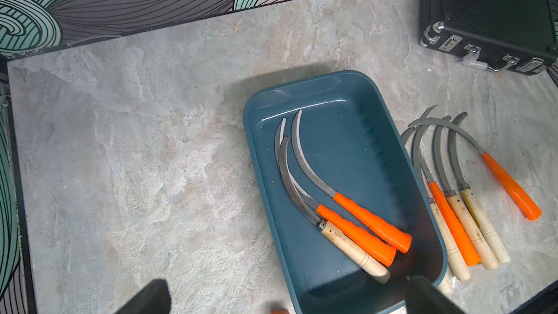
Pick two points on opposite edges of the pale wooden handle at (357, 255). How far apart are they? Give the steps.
Real span ≈ 12.6 cm
Edge pixels: (324, 227), (388, 280)
Span in pixels = √((388 - 324)² + (280 - 227)²) = 83 px
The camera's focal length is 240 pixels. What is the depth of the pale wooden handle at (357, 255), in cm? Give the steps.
Depth = focal length · real span / span in pixels = 240 · 12.6 / 83 = 36.4 cm
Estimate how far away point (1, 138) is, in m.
0.405
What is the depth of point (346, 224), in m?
0.406
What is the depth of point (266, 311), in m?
0.370
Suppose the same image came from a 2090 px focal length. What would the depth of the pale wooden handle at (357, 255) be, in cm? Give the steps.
Depth = focal length · real span / span in pixels = 2090 · 12.6 / 83 = 317.3 cm
